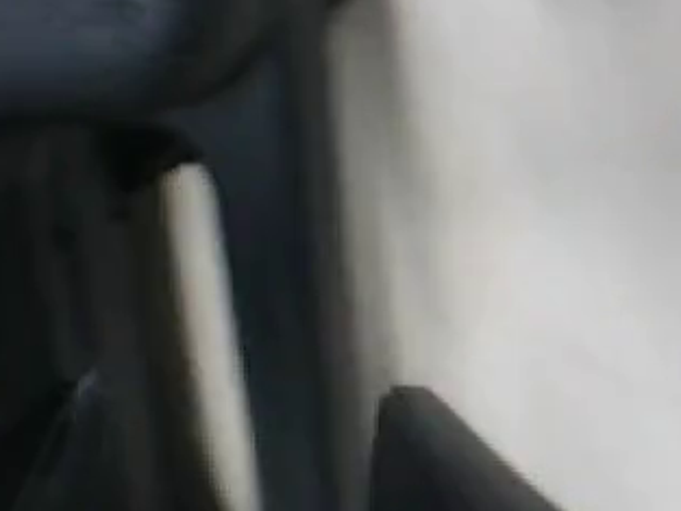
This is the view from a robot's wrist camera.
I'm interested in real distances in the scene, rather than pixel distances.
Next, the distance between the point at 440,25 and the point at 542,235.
0.036 m
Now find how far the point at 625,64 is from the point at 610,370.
0.049 m
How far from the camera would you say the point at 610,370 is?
0.175 m
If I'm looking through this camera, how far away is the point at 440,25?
0.159 m
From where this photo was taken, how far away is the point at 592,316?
0.172 m
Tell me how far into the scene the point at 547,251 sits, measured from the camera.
0.170 m
